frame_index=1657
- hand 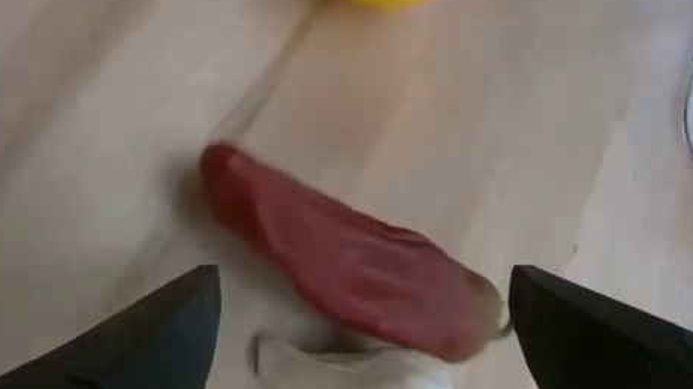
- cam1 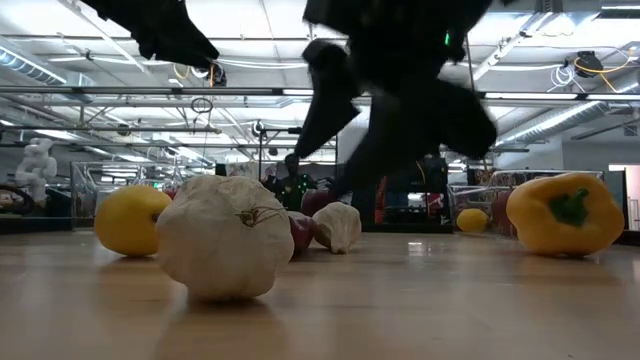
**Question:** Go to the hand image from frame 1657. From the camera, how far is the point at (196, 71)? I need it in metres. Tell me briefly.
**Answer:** Somewhere near 0.153 meters.

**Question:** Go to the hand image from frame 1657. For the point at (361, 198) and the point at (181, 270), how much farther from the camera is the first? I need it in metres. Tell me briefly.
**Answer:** Roughly 0.042 meters farther from the camera.

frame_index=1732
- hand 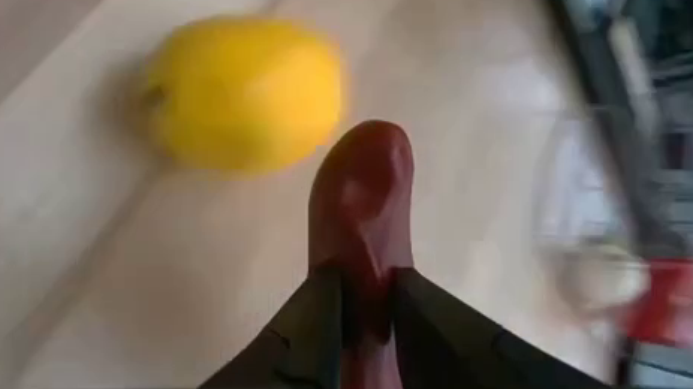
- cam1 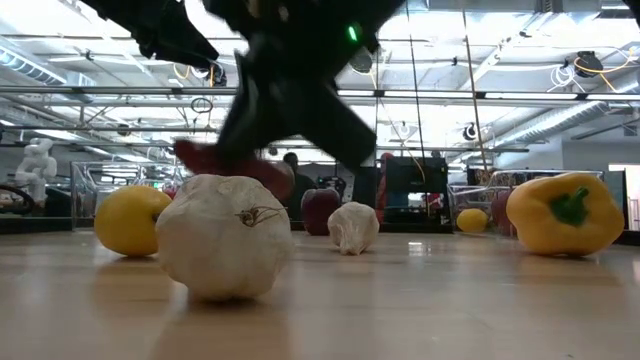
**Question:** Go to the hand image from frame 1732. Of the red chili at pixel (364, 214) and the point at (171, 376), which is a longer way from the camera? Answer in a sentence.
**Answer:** The more distant is the point at (171, 376).

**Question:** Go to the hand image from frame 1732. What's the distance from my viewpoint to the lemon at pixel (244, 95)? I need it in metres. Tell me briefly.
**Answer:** Depth: 0.128 meters.

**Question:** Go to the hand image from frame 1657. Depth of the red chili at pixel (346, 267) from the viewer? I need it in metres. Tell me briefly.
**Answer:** Maybe 0.146 meters.

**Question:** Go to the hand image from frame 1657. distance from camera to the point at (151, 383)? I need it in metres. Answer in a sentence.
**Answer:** It's roughly 0.069 meters from the lens.

